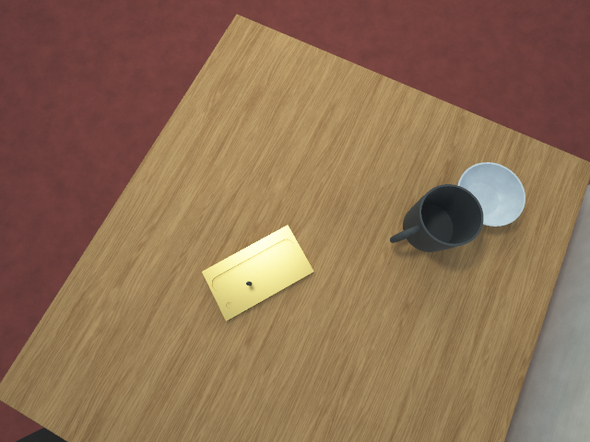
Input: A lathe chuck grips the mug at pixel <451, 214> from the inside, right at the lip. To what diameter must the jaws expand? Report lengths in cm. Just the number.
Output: 8.8
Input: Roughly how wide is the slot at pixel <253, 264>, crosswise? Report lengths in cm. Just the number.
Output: 2.6
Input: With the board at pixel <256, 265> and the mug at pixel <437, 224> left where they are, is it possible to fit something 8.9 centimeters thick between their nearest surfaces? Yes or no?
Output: yes
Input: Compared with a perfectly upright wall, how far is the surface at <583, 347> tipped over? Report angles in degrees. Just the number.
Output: 0
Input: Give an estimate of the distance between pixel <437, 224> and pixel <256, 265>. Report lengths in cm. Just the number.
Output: 32.1
